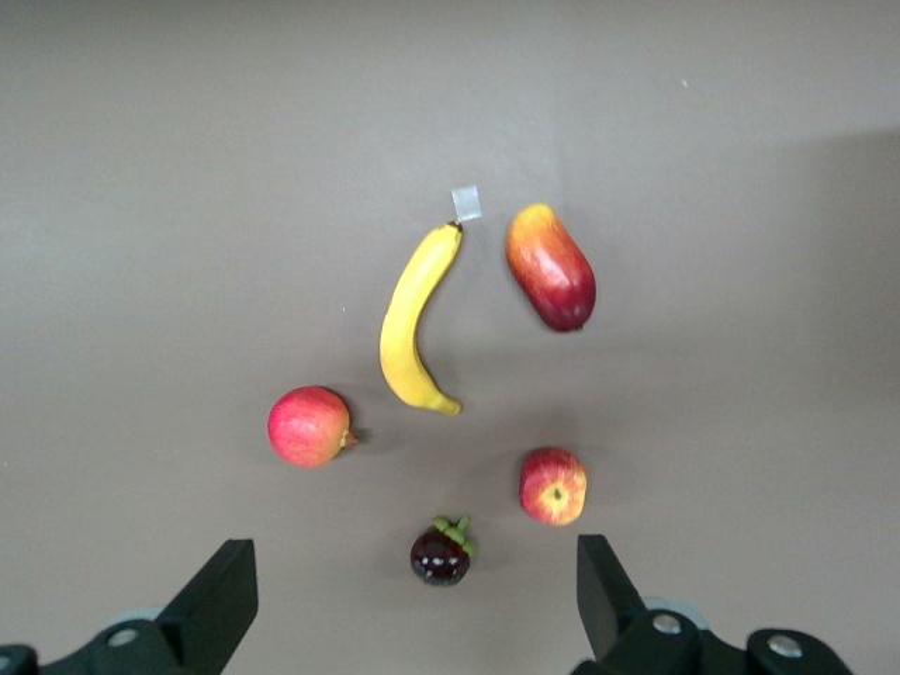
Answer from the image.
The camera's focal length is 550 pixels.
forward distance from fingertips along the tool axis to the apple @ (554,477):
340 millimeters
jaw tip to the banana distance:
365 millimeters
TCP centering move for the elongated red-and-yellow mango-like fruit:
Right 93 millimeters, up 105 millimeters
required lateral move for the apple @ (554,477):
Right
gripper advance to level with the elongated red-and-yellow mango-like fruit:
329 millimeters
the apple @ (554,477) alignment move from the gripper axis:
Right 104 millimeters, down 93 millimeters
